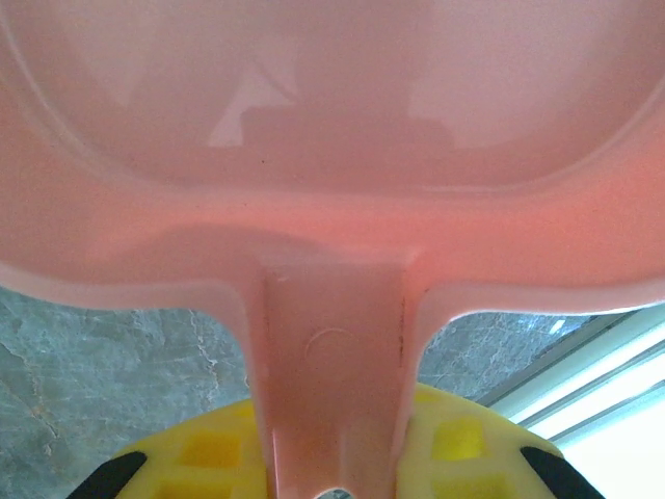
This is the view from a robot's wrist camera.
(1) How far back from the lens is the pink dustpan located at (333, 125)?
Solution: 0.076 m.
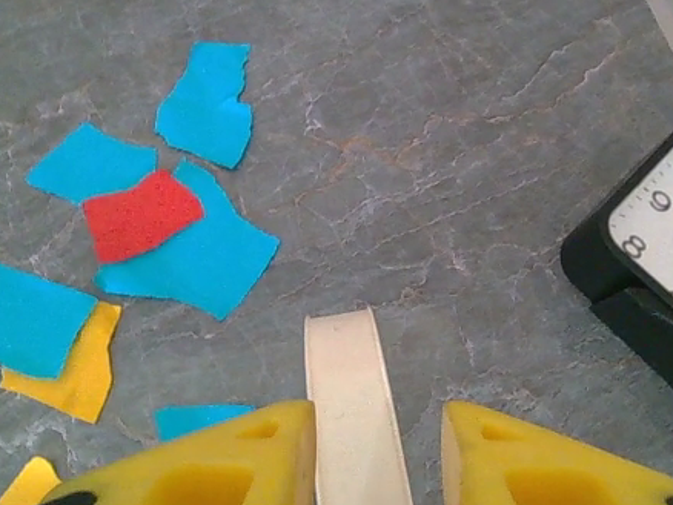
(2) How far back from the lens is the surface at (466, 211)?
Solution: 0.294 m.
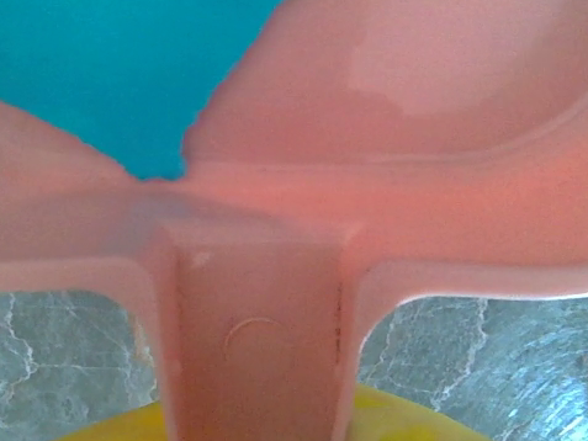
(3) How far back from the lens is the pink dustpan located at (441, 115)?
Solution: 0.083 m.
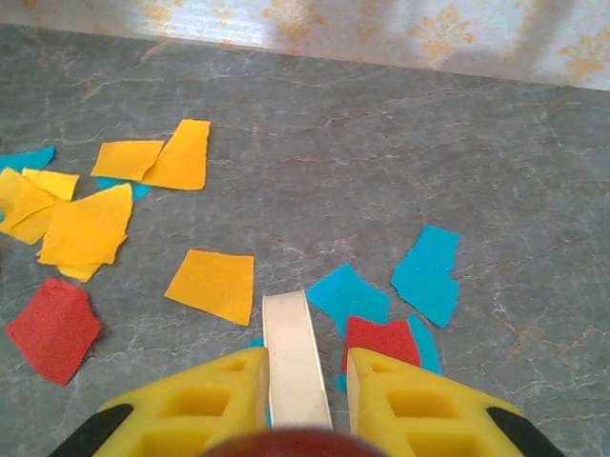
(4) How far back from the lens is the paper scraps located at (214, 286)?
Solution: 0.266 m.
